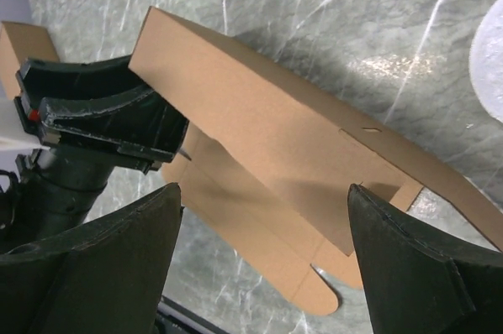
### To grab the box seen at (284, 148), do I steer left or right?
right

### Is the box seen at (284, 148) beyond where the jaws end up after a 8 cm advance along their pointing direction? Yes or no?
no

